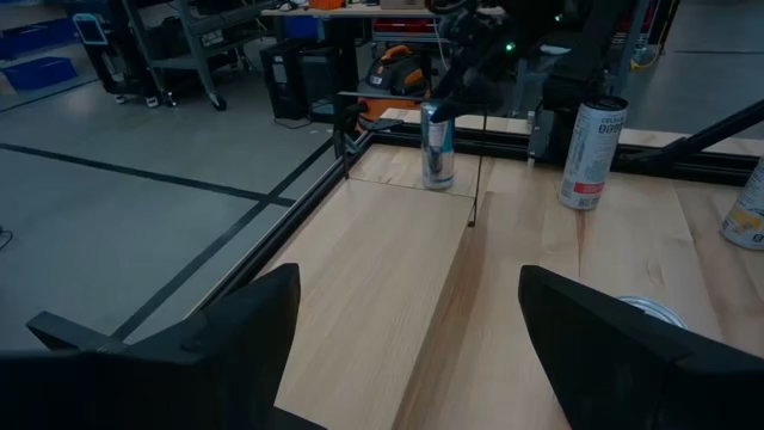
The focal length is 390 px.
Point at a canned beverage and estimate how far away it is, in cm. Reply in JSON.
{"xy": [744, 221], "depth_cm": 47.7}
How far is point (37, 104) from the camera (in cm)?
417.4
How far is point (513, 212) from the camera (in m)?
0.585
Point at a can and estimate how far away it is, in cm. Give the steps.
Position in the image: (601, 118)
Endpoints: (575, 208), (607, 96)
Size in pixels = sqrt((607 - 575)^2 + (208 - 96)^2) = 116 px
True size ≈ 16.0 cm
Depth = focal length * true size / size in pixels = 390 * 16.0 / 116 = 53.8 cm
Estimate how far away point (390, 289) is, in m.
0.412
